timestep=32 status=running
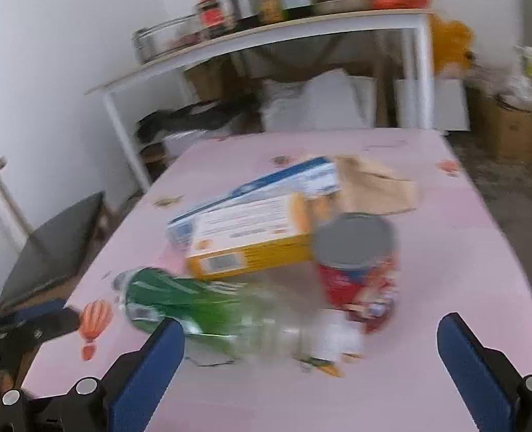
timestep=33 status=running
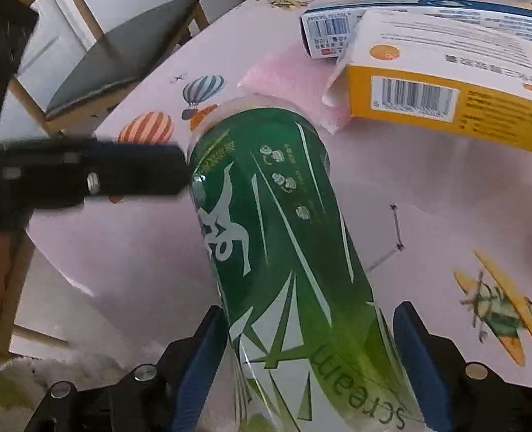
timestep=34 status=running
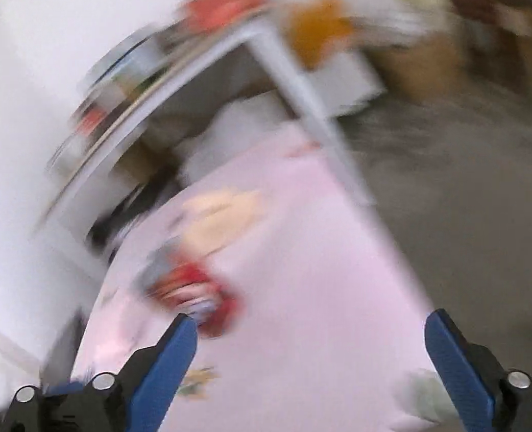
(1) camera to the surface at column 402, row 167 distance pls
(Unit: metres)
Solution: 1.048
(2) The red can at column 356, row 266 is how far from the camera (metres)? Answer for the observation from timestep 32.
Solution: 0.203
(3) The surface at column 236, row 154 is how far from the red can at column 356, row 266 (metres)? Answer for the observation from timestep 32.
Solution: 0.497
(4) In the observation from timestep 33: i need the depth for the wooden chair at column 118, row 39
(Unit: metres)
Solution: 0.636
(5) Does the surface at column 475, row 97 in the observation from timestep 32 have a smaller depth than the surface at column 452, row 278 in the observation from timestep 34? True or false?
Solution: False
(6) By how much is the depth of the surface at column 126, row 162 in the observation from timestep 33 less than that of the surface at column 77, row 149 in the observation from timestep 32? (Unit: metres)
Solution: 1.342
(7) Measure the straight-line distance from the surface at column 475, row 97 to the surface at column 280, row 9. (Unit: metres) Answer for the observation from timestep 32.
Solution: 1.228
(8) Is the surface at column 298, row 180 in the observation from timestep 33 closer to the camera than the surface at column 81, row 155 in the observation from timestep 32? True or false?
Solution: True
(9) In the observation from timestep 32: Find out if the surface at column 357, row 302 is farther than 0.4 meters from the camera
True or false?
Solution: False
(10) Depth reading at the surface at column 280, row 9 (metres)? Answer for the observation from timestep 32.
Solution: 0.684
